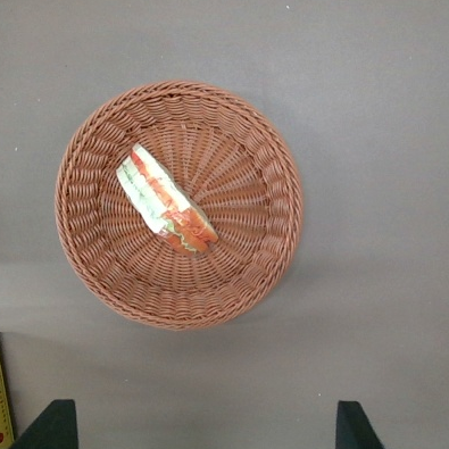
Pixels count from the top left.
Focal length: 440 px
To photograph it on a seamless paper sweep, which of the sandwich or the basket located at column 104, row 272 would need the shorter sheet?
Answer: the sandwich
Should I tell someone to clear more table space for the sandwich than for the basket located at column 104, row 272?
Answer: no
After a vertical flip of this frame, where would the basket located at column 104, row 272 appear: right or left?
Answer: left
